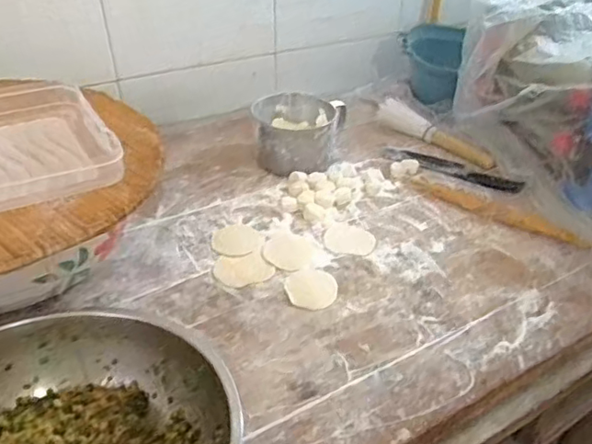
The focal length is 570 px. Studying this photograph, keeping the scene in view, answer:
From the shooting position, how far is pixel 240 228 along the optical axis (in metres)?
0.843

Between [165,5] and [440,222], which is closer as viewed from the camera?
[440,222]

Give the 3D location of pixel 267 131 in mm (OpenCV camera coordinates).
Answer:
(-43, -144, 932)

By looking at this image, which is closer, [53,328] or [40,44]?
[53,328]

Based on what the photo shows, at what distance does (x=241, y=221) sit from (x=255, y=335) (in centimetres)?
21.8

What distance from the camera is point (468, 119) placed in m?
0.991

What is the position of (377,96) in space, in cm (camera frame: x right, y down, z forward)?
(16.5, -25.3, 114.8)

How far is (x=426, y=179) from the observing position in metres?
0.958

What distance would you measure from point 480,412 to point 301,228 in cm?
36.3

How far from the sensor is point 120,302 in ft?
2.408

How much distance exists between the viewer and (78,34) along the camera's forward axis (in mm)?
1056

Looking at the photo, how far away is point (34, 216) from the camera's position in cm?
61.6

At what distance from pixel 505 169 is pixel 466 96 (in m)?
0.146

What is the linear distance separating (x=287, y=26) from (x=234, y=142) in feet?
1.041

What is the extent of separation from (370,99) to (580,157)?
1.472ft

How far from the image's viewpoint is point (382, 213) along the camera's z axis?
0.890 m

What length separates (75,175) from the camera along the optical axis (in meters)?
0.676

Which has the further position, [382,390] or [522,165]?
[522,165]

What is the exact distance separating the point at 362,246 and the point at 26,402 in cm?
45.6

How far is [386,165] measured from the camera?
978 millimetres

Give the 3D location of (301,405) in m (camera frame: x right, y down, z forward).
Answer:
(0.007, 0.198, 0.613)

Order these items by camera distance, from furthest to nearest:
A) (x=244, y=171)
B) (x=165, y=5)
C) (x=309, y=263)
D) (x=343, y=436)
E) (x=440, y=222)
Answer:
(x=165, y=5)
(x=244, y=171)
(x=440, y=222)
(x=309, y=263)
(x=343, y=436)

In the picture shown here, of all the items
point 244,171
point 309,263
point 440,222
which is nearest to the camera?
point 309,263
